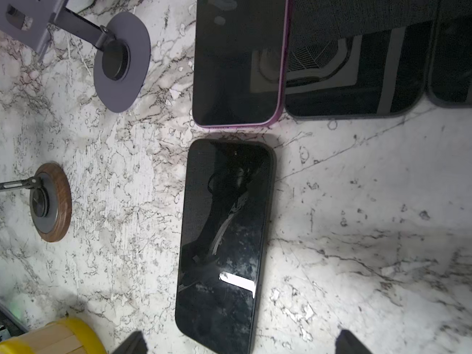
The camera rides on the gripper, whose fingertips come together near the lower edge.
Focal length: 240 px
What lateral offset separates the grey phone stand at (120, 41) from the gripper's fingertips? left 4.3 inches
Tool tip moves 6.3 inches along its heading. Still short of the grey phone stand at (120, 41) afterwards? True or false? true
As the gripper's camera sees it, which way, up or down, to aim at the grey phone stand at (120, 41)? up
